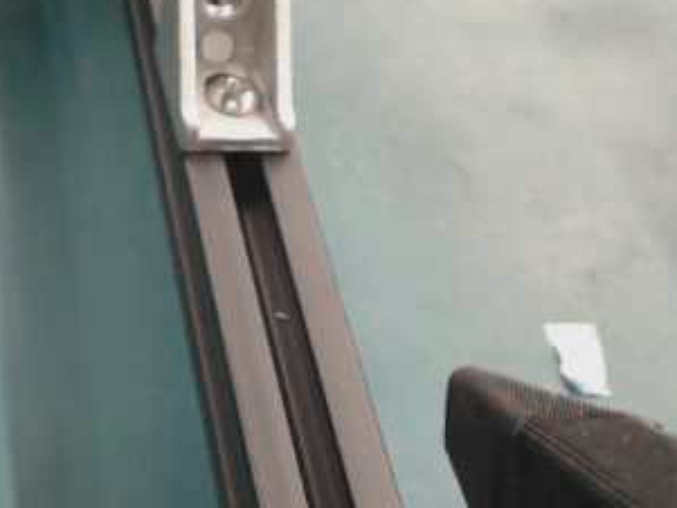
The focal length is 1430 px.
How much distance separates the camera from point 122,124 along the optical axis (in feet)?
0.95

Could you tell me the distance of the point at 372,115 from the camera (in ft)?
1.03

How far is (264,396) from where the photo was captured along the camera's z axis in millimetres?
200

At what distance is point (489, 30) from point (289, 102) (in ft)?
0.40

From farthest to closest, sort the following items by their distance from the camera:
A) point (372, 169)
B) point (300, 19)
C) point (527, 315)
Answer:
point (300, 19) → point (372, 169) → point (527, 315)

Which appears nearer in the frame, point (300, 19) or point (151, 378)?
point (151, 378)

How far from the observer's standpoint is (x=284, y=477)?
191mm

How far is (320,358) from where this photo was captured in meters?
0.21

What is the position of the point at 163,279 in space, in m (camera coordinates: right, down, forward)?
(-0.032, 0.005, 0.261)

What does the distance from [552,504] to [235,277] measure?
8.8 centimetres

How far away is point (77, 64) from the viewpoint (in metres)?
0.30

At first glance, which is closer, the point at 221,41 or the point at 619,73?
the point at 221,41

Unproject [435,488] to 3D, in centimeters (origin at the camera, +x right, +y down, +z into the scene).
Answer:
(1.6, 3.9, 24.0)

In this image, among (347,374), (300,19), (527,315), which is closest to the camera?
(347,374)

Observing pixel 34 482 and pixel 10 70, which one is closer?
pixel 34 482

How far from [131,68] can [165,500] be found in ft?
0.37

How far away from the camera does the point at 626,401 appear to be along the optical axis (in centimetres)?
26.6

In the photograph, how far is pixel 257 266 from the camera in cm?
22.4

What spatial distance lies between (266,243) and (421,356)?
4.8cm

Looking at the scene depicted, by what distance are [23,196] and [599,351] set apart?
0.11 meters

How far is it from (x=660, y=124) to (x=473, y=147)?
1.92 inches

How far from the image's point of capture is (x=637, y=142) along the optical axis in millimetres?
327

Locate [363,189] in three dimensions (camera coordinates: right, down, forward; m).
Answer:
(0.005, -0.013, 0.294)
